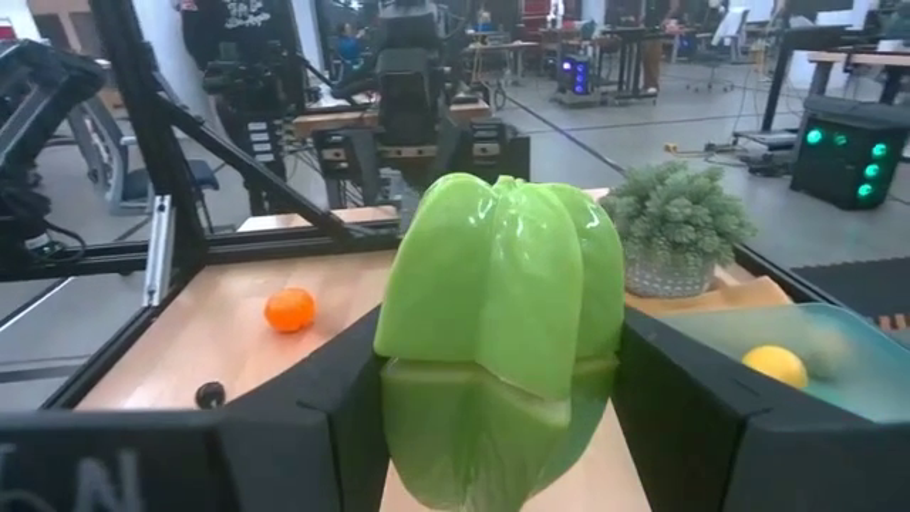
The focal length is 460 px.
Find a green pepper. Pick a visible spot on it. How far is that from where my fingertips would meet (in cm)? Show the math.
Where the fingertips would meet: pixel (498, 329), depth ≈ 10.9 cm
Green pepper: pixel (498, 334), depth ≈ 7.8 cm
Forward = object depth − fingertip depth = 7.8 − 10.9 = -3.1 cm
Right of the fingertips ≈ -0.3 cm
Down from the fingertips ≈ -0.4 cm
Total distance = √(forward² + right² + down²) = √((-3.1)² + (-0.3)² + (-0.4)²) = 3.1 cm
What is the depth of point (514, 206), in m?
0.084
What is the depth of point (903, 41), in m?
2.934
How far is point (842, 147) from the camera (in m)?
2.973
